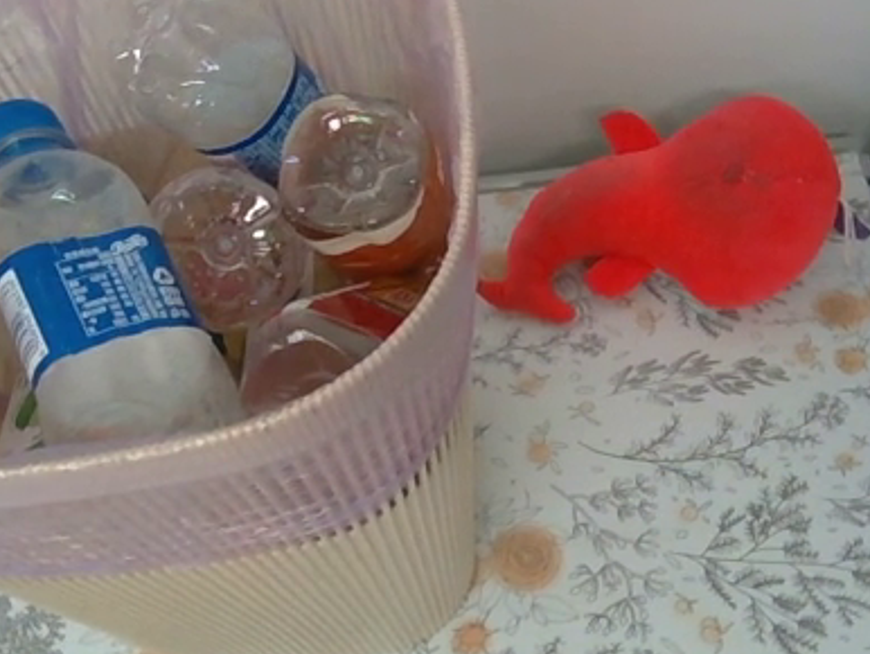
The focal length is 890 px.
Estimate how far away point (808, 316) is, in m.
0.56
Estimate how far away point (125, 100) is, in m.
0.41
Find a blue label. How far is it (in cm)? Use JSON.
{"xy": [75, 294], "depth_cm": 26.9}
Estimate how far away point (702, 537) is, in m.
0.50
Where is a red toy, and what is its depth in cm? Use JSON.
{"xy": [724, 206], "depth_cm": 51.0}
